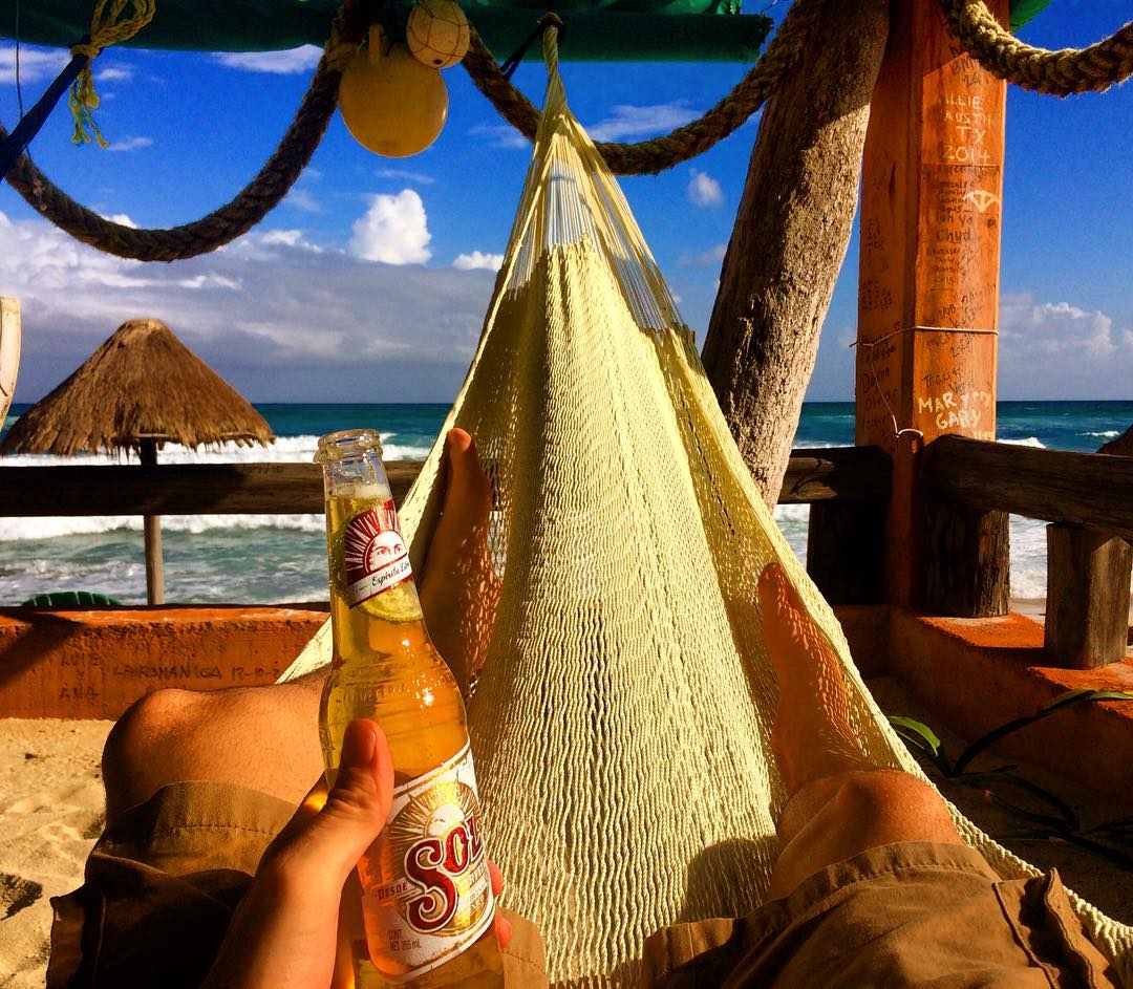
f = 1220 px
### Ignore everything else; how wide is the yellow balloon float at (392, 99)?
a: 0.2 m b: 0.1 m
a

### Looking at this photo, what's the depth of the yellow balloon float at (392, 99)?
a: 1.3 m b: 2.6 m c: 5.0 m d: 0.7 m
b

